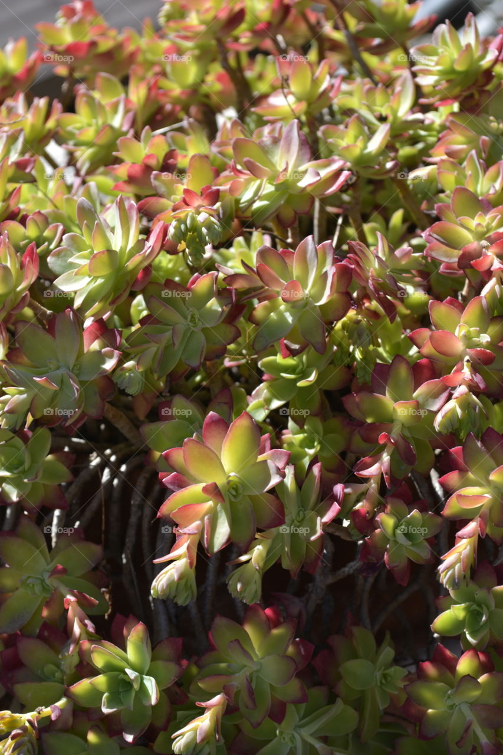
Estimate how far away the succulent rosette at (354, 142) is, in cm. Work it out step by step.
Endpoints: (319, 133), (390, 133)
Physical size: about 3.7 cm
Apparent size = 390 - 319 = 71 px
Focal length: about 2360 px
Distance = focal length * physical size / apparent size = 2360 * 3.7 / 71 = 123.0 cm
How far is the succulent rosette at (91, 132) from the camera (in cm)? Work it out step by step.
Endpoints: (78, 87), (112, 157)
Physical size: about 4.3 cm
Apparent size = sqrt((112 - 78)^2 + (157 - 87)^2) = 78 px
Distance = focal length * physical size / apparent size = 2360 * 4.3 / 78 = 130.1 cm
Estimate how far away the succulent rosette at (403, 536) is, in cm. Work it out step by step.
Endpoints: (430, 512), (398, 583)
Physical size: about 3.8 cm
Apparent size = sqrt((430 - 398)^2 + (583 - 512)^2) = 78 px
Distance = focal length * physical size / apparent size = 2360 * 3.8 / 78 = 115.0 cm
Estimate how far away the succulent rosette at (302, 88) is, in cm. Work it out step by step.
Endpoints: (253, 110), (341, 77)
Physical size: about 5.1 cm
Apparent size = sqrt((341 - 253)^2 + (110 - 77)^2) = 94 px
Distance = focal length * physical size / apparent size = 2360 * 5.1 / 94 = 128.0 cm
